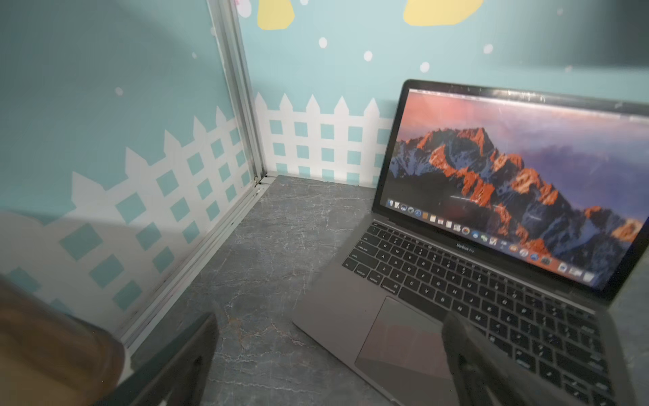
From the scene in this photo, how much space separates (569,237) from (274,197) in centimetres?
43.8

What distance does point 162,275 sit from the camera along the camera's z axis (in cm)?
35.9

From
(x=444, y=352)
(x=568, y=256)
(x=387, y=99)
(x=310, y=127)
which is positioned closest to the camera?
(x=444, y=352)

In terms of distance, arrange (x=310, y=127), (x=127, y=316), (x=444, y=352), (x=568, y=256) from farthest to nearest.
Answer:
(x=310, y=127), (x=127, y=316), (x=568, y=256), (x=444, y=352)

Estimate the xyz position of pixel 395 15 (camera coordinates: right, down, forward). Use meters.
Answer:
(0.105, -0.263, 0.350)

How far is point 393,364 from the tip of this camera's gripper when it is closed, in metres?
0.185

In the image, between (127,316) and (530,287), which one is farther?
(127,316)

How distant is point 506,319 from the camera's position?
0.849ft

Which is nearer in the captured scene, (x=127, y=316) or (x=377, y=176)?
(x=127, y=316)

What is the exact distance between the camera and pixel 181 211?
0.379m

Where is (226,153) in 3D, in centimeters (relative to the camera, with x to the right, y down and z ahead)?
(-20.9, -8.4, 46.8)

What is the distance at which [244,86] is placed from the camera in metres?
0.456

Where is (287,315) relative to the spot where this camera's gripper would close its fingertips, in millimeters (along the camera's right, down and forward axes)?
(-48, 82, 175)

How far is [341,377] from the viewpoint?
223mm

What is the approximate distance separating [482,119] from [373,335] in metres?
0.284

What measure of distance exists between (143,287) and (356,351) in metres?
0.317

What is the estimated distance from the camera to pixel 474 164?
1.008ft

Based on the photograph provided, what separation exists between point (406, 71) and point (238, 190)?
0.412 meters

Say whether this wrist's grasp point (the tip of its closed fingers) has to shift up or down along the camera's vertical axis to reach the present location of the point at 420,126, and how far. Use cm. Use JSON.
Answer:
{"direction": "up", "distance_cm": 14.9}

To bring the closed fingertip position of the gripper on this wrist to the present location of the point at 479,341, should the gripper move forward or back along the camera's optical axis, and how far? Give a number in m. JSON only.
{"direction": "back", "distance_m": 0.020}

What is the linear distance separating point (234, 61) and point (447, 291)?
502 mm

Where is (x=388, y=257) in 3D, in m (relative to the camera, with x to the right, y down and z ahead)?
(0.090, 0.082, 0.332)

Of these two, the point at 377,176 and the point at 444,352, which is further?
the point at 377,176

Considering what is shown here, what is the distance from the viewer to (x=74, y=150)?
9.48 inches

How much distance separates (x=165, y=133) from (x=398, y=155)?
1.163 feet

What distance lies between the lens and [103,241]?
0.277m

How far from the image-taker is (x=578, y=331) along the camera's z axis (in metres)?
0.245
